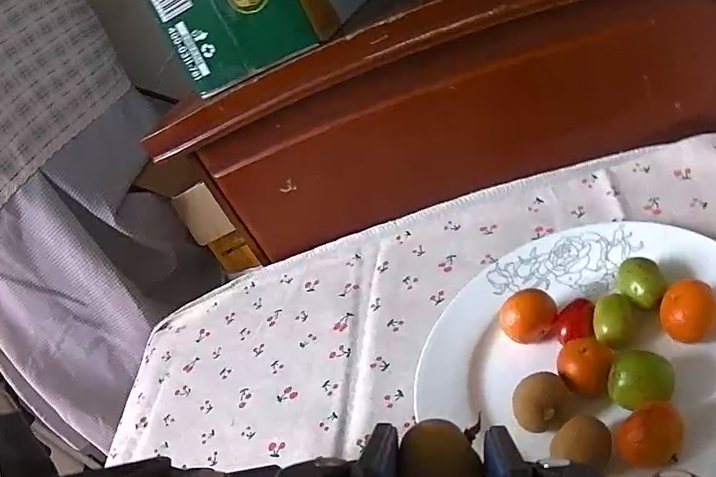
The physical width of the kiwi at 542,397 comes out to 28 mm.
The orange at 691,309 has a depth from the camera of 259 mm.
The distance between the camera and the kiwi at 542,397 comes out to 262 mm.
